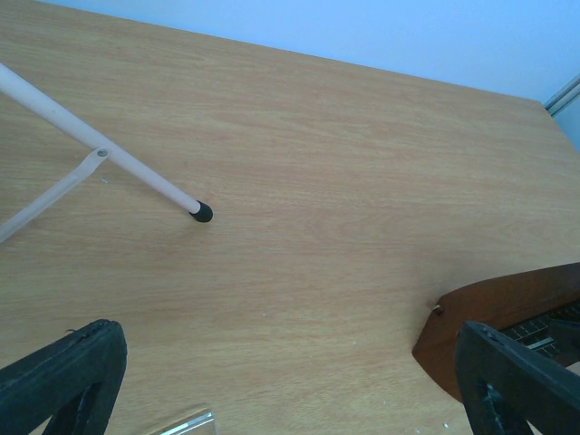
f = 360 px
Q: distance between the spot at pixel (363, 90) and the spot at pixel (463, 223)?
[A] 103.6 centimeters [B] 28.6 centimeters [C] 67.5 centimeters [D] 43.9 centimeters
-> B
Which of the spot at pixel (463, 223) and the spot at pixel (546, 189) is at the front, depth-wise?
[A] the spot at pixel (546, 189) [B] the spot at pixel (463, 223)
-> B
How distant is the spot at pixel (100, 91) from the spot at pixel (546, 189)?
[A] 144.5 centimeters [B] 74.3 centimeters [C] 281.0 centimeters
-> B
